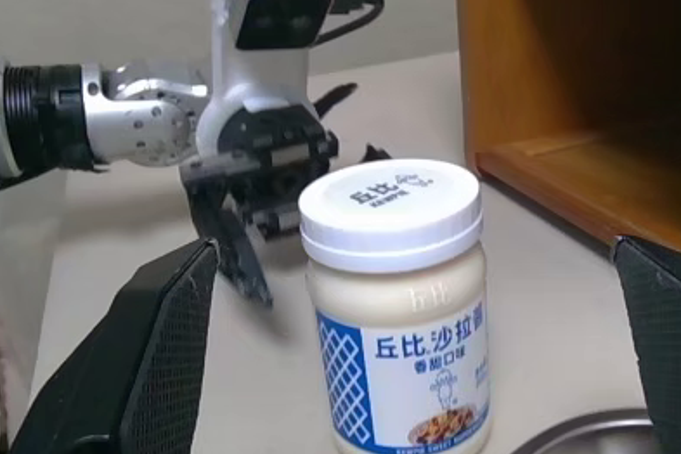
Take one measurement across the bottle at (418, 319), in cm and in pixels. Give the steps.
True span ≈ 5.4 cm
Edges: (318, 326), (486, 315)
Span in the image = sqrt((486 - 318)^2 + (326 - 315)^2) = 168 px
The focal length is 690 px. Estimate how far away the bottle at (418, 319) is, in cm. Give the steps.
Depth = focal length * true span / span in the image = 690 * 5.4 / 168 = 22.2 cm
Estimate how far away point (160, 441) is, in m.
0.078
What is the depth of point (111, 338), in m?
0.078
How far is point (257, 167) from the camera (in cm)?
31.8
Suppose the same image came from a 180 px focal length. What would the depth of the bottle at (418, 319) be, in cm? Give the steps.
Depth = focal length * true span / span in the image = 180 * 5.4 / 168 = 5.8 cm
